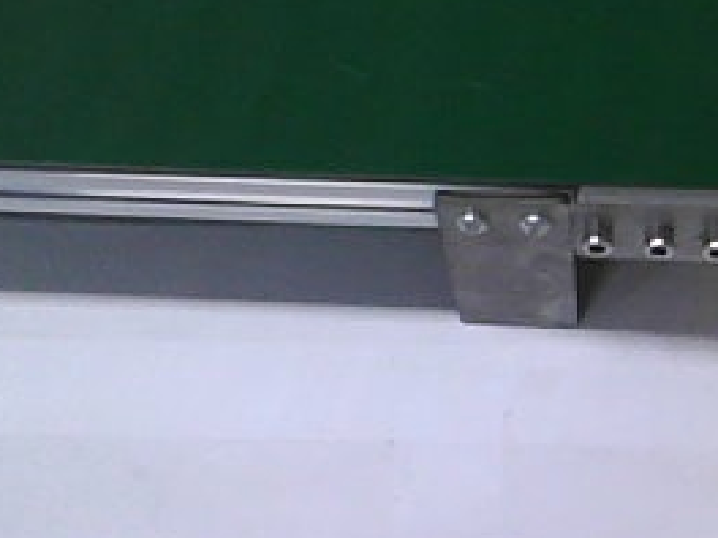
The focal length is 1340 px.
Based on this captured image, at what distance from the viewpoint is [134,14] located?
1.174ft

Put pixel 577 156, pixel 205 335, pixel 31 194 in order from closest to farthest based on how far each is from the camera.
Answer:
pixel 577 156
pixel 31 194
pixel 205 335

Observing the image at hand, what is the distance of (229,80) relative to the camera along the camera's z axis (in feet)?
1.128

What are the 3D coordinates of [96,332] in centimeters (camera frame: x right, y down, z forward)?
(-7.6, 1.9, 39.7)

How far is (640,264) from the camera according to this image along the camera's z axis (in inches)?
14.95

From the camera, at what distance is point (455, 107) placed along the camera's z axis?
0.330m

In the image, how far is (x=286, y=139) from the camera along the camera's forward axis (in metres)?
0.333

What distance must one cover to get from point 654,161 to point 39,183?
0.498ft

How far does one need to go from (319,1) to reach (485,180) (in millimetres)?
70

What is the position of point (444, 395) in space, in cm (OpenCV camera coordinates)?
(2.4, 3.5, 37.1)

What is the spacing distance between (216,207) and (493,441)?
9.9 centimetres

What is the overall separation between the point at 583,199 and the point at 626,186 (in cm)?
1.1

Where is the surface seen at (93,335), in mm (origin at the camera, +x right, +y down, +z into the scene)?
(-77, 20, 397)

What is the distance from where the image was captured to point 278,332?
0.388 meters

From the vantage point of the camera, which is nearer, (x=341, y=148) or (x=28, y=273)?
(x=341, y=148)

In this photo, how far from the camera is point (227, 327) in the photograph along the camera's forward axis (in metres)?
0.391

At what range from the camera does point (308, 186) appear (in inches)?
12.94

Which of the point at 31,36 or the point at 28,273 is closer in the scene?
the point at 31,36

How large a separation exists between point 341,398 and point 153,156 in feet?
0.287

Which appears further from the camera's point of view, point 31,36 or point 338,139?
point 31,36

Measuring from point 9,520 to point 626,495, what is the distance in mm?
168

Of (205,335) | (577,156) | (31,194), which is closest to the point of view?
(577,156)

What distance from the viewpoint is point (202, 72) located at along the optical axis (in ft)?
1.137
